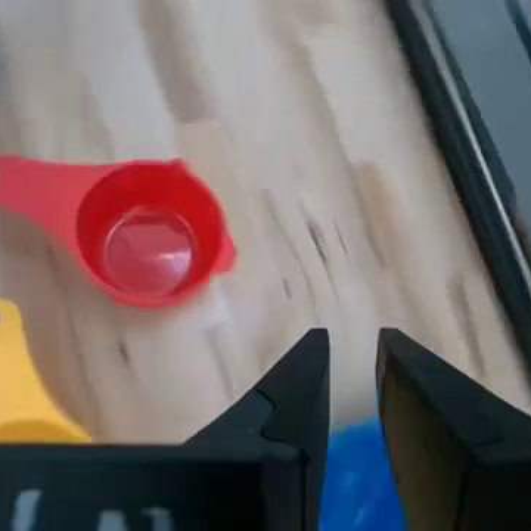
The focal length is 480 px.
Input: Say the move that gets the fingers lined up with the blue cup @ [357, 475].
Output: right: 0.019 metres / down: 0.172 metres
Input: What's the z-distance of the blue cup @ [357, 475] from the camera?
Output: approx. 0.299 metres
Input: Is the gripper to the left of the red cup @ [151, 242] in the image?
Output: no
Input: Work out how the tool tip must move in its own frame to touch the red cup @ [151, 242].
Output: left: 0.119 metres / down: 0.044 metres / forward: 0.216 metres
